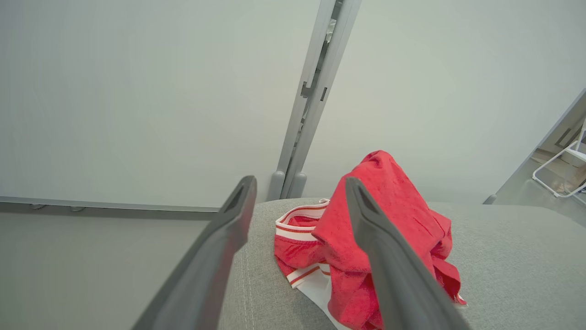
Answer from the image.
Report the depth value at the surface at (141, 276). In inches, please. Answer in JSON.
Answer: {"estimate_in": 21.3}
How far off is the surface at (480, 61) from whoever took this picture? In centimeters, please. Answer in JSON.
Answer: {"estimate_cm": 59.8}
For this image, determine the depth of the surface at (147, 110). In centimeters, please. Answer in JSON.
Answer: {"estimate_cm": 49.6}
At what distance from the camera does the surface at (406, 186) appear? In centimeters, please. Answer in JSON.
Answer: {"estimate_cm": 22.1}
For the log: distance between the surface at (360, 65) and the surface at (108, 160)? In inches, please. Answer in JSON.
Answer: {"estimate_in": 26.0}
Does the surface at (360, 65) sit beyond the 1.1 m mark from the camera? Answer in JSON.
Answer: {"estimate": false}
